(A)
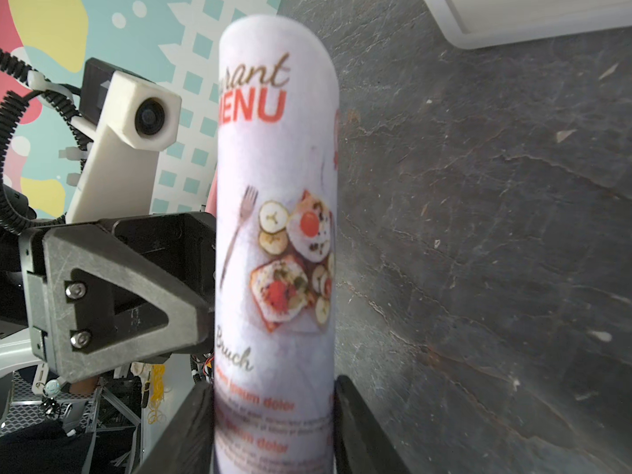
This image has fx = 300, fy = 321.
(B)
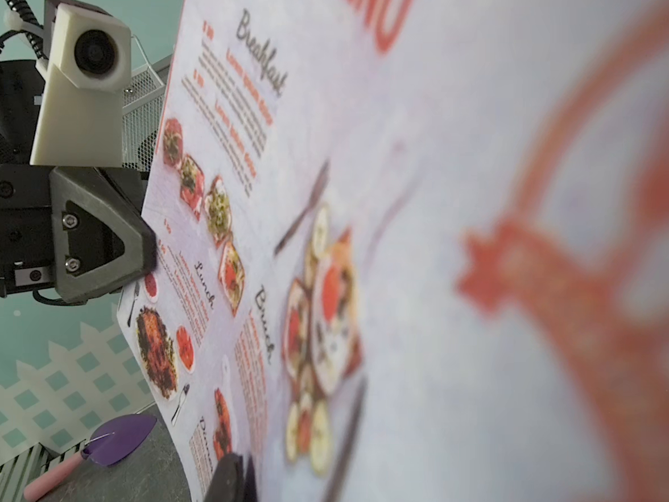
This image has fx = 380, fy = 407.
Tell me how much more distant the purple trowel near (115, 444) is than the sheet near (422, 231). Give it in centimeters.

46.7 centimeters

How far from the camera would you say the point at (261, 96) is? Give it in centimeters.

9.1 centimeters

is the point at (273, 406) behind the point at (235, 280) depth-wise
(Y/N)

N

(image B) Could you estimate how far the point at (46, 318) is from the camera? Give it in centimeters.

54.8 centimeters

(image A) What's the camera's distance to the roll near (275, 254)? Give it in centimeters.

7.9 centimeters

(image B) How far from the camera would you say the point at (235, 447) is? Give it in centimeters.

10.0 centimeters

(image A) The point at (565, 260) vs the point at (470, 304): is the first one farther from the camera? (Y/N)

N

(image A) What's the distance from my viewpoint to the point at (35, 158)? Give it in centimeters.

45.7 centimeters

